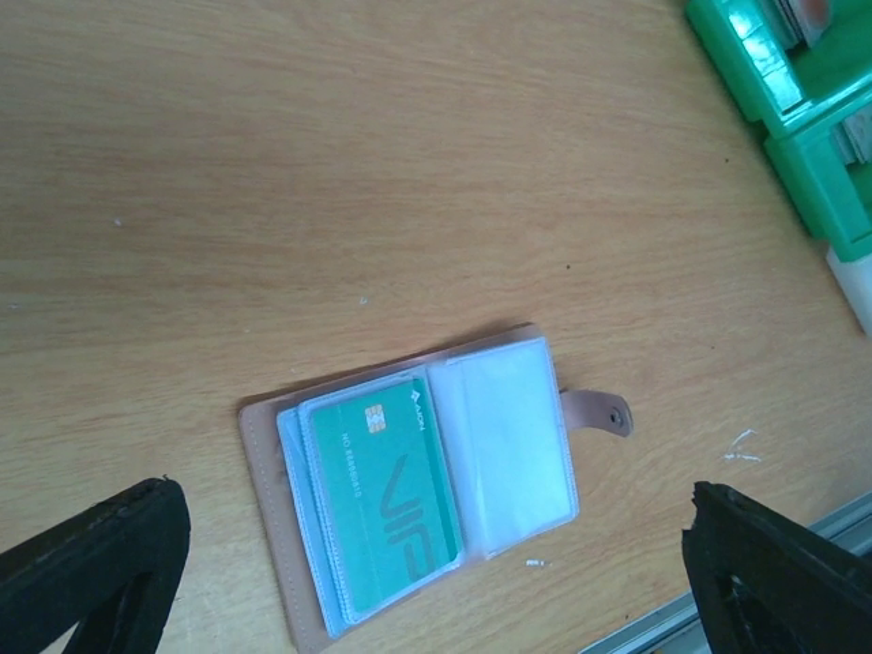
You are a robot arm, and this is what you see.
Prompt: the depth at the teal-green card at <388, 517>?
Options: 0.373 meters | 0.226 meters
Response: 0.226 meters

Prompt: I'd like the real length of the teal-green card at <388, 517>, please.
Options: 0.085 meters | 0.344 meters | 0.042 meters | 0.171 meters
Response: 0.085 meters

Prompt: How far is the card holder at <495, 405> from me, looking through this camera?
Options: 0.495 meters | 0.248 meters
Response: 0.248 meters

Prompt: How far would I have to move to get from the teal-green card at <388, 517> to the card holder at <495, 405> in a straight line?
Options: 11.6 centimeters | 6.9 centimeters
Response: 6.9 centimeters

